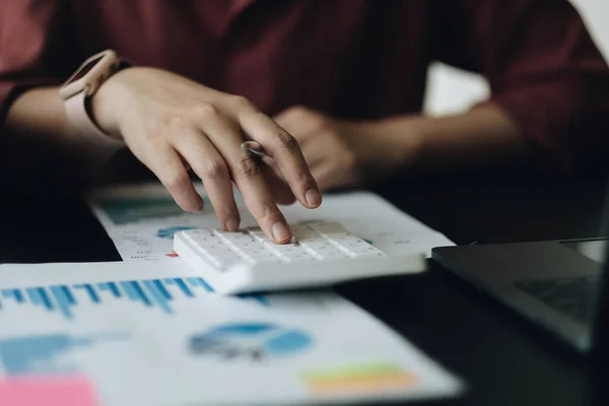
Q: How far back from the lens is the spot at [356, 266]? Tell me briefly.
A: 726 millimetres.
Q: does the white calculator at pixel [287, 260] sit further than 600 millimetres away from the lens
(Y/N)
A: Y
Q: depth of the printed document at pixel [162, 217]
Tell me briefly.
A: Around 905 millimetres.
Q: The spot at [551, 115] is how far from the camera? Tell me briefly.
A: Depth: 1163 millimetres.
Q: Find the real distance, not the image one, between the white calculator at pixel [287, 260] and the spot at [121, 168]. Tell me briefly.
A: Estimated: 501 millimetres.
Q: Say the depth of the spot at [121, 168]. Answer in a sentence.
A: That's 1197 millimetres.
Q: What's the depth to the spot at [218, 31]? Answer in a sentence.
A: I'd say 1166 millimetres.
